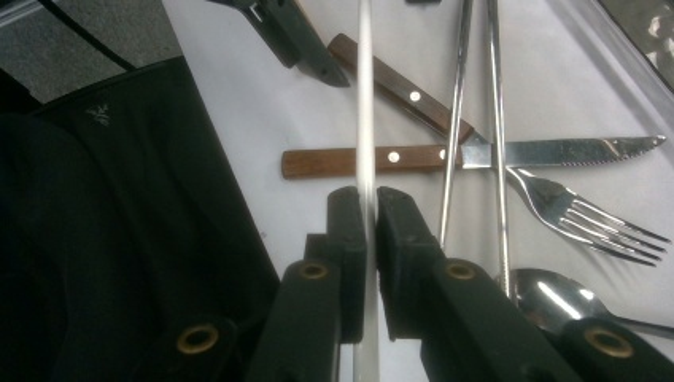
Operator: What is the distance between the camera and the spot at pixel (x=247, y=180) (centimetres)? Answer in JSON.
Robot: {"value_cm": 20.0}
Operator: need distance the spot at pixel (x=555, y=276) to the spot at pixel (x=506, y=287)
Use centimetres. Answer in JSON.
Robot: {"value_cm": 2.5}
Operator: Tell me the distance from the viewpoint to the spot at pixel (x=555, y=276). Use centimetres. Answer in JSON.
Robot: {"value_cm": 17.4}
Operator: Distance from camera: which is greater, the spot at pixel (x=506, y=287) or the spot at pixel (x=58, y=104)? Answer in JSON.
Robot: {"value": "spot at pixel (x=58, y=104)"}
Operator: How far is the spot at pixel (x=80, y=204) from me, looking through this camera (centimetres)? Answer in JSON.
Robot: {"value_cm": 24.4}
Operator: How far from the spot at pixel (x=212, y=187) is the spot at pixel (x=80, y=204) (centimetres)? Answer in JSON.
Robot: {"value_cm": 9.0}
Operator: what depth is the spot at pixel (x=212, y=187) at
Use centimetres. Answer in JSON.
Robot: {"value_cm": 27.1}
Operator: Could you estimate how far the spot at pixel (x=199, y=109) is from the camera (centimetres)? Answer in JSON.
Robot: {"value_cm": 30.5}
